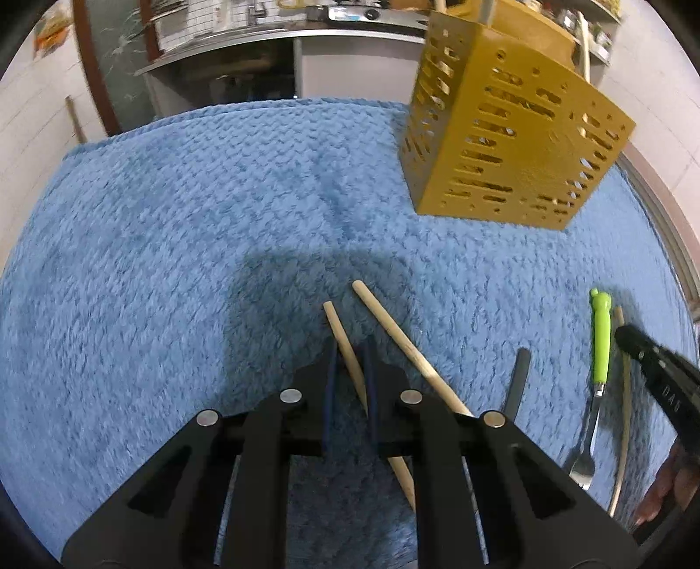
Find which of the point at (x=422, y=344) and the point at (x=551, y=258) lies farther from the camera. -> The point at (x=551, y=258).
How far off is the point at (x=415, y=370) from whoever took this picture? -> 12.3 centimetres.
I'd like the distance from the camera to the point at (x=185, y=401). -> 10.6 centimetres.
What's the depth to the point at (x=404, y=154)? -> 19.3 centimetres.
